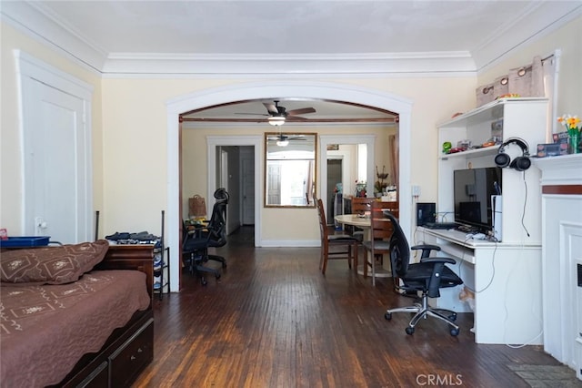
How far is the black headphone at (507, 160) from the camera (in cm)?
280.9
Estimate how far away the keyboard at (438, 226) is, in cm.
385.7
